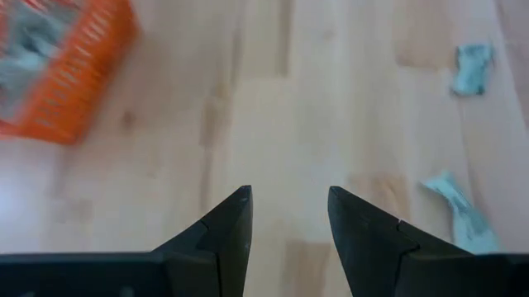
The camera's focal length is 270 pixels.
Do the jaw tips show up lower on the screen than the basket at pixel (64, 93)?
Yes.

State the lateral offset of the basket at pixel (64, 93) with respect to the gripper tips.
Looks like 5.9 inches left.

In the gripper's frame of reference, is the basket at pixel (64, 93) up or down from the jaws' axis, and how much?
Shift 1.2 inches up.

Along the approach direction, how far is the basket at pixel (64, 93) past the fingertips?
3.5 inches along the approach axis.

